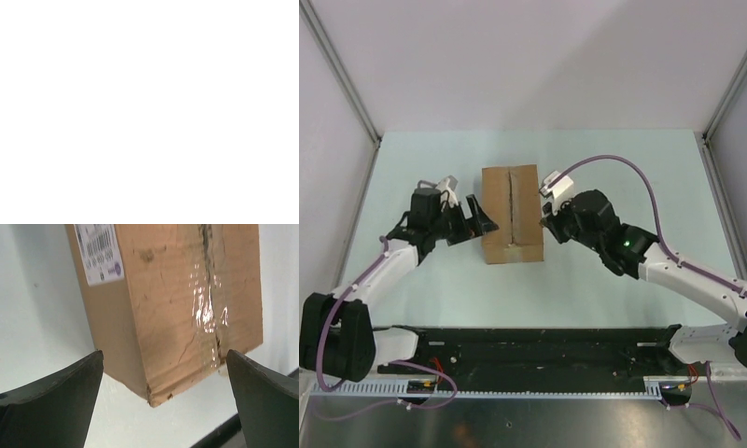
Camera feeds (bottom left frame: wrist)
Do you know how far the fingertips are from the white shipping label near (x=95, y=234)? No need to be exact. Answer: 10 centimeters
